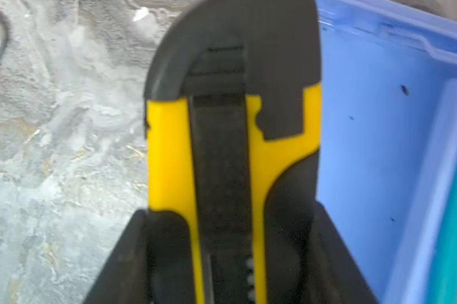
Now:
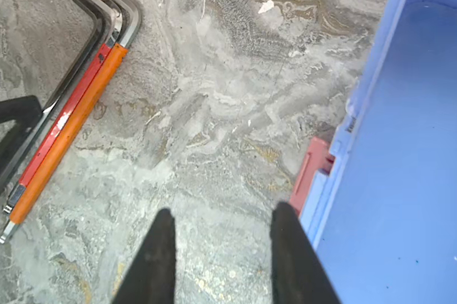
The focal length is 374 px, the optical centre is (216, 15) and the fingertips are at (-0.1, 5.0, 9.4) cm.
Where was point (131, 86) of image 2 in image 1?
[4, 106]
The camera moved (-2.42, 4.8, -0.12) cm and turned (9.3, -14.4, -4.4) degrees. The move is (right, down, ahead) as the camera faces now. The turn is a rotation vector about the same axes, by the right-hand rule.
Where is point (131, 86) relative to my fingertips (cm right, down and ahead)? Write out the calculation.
In image 1: (4, 106)
Lens distortion: small
Corrected for the turn = (4, 106) rotated by (-9.3, 14.4, 4.4) degrees = (100, 148)
Parallax in y = 148 - 86 = 62 px
Pixels from centre = 148 - 15 = 133 px
Depth = (focal length * move down - pixels from centre * move ahead) / parallax = (374 * 4.8 - 133 * (-0.12)) / 62 = (1795.2 - (-15.96)) / 62 = 1811.16 / 62 = 29.2 cm
Right of the camera ≈ -6.6 cm
Down from the camera ≈ 5.3 cm
Offset = (right, down, depth) - fingertips = (-6.6, 5.3, 29.2) - (-0.1, 5.0, 9.4) = (-6.5, 0.3, 19.8) cm
Between the fingers? no
